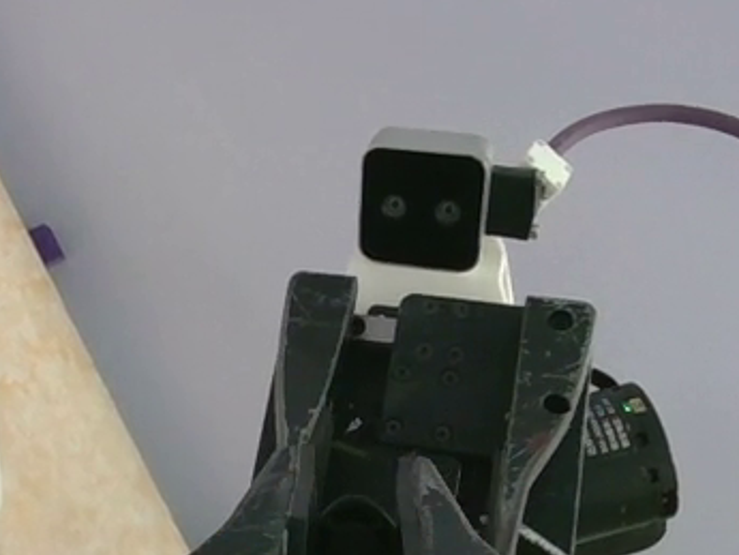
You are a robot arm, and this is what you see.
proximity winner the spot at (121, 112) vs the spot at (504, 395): the spot at (504, 395)
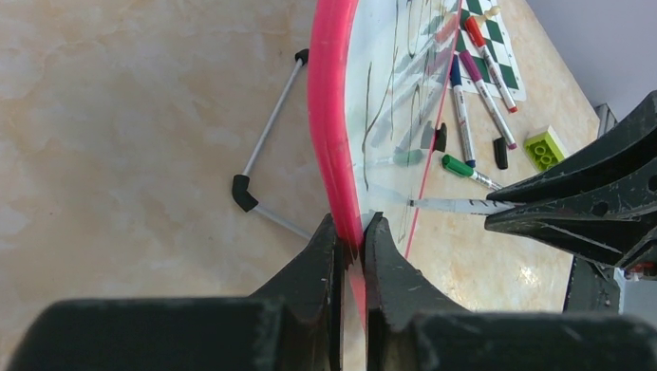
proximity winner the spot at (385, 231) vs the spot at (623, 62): the spot at (385, 231)
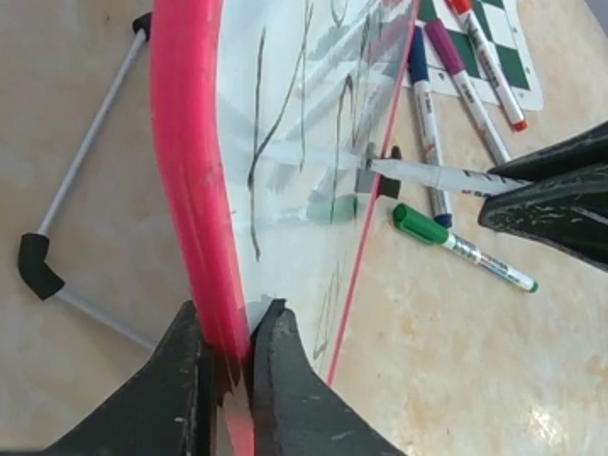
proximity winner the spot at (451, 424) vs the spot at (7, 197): the spot at (7, 197)
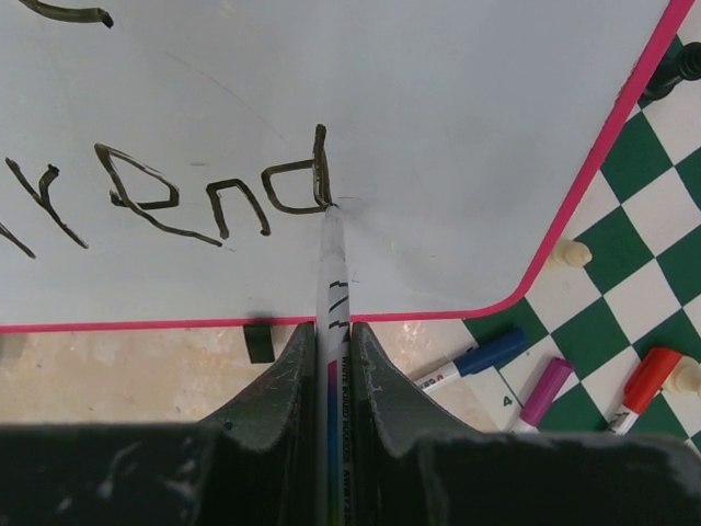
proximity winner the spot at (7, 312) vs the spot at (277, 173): the spot at (277, 173)
